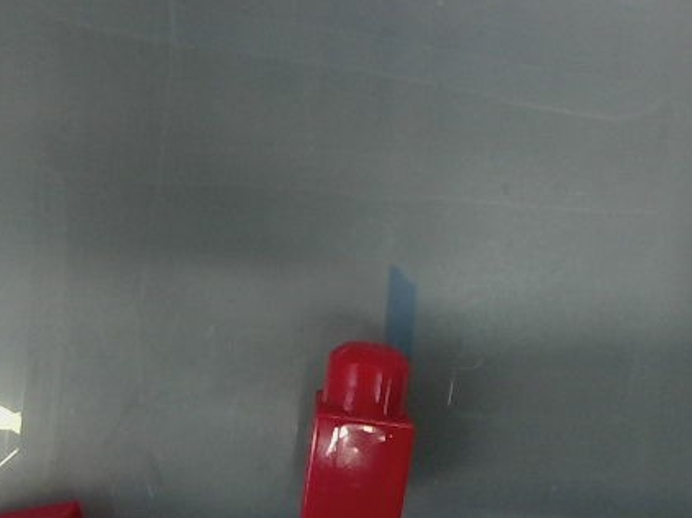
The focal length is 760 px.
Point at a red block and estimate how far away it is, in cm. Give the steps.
Position in the image: (358, 474)
Edge pixels: (313, 432), (412, 446)
Size in the image = sqrt((412 - 313)^2 + (446 - 432)^2) = 100 px
Physical size ≈ 3.1 cm
Depth = focal length * physical size / size in the image = 760 * 3.1 / 100 = 23.6 cm
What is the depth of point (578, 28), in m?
0.257
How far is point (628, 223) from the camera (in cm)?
26.6
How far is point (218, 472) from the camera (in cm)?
26.8
